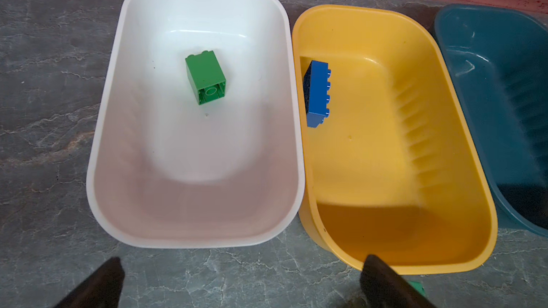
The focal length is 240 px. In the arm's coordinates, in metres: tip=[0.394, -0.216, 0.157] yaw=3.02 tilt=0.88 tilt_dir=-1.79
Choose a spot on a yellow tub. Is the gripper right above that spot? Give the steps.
Yellow tub: at (460, 126)
Spot straight below the gripper: (221, 256)
Error right in the image ≈ 0.220 m
Error up in the image ≈ 0.102 m
Image right, in the arm's axes = (cos(yaw), sin(yaw)) = (cos(3.02), sin(3.02)) = (-0.993, 0.121)
Image up, in the arm's axes = (-sin(yaw), cos(yaw)) = (-0.121, -0.993)
Move = error right * image right + error up * image up = 0.220 * (-0.993, 0.121) + 0.102 * (-0.121, -0.993) = (-0.231, -0.075) m
New position = tip + move = (0.394, -0.216) + (-0.231, -0.075) = (0.163, -0.291) m
Distance to move = sqrt((-0.231)^2 + (-0.075)^2) = 0.243 m
Lined up (within 0.02 m)? 0.243 >= 0.02, so no
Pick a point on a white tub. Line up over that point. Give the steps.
White tub: at (108, 141)
Spot straight below the gripper: (221, 256)
Error right in the image ≈ -0.096 m
Error up in the image ≈ 0.081 m
Image right, in the arm's axes = (cos(yaw), sin(yaw)) = (cos(3.02), sin(3.02)) = (-0.993, 0.121)
Image up, in the arm's axes = (-sin(yaw), cos(yaw)) = (-0.121, -0.993)
Move = error right * image right + error up * image up = -0.096 * (-0.993, 0.121) + 0.081 * (-0.121, -0.993) = (0.086, -0.092) m
New position = tip + move = (0.394, -0.216) + (0.086, -0.092) = (0.480, -0.308) m
Distance to move = sqrt(0.086^2 + (-0.092)^2) = 0.126 m
Lined up before moving (within 0.02 m)? 0.126 >= 0.02, so no
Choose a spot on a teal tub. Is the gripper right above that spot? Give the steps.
Teal tub: at (516, 105)
Spot straight below the gripper: (221, 256)
Error right in the image ≈ 0.377 m
Error up in the image ≈ 0.161 m
Image right, in the arm's axes = (cos(yaw), sin(yaw)) = (cos(3.02), sin(3.02)) = (-0.993, 0.121)
Image up, in the arm's axes = (-sin(yaw), cos(yaw)) = (-0.121, -0.993)
Move = error right * image right + error up * image up = 0.377 * (-0.993, 0.121) + 0.161 * (-0.121, -0.993) = (-0.394, -0.114) m
New position = tip + move = (0.394, -0.216) + (-0.394, -0.114) = (0.000, -0.330) m
Distance to move = sqrt((-0.394)^2 + (-0.114)^2) = 0.410 m
Lined up (within 0.02 m)? 0.410 >= 0.02, so no
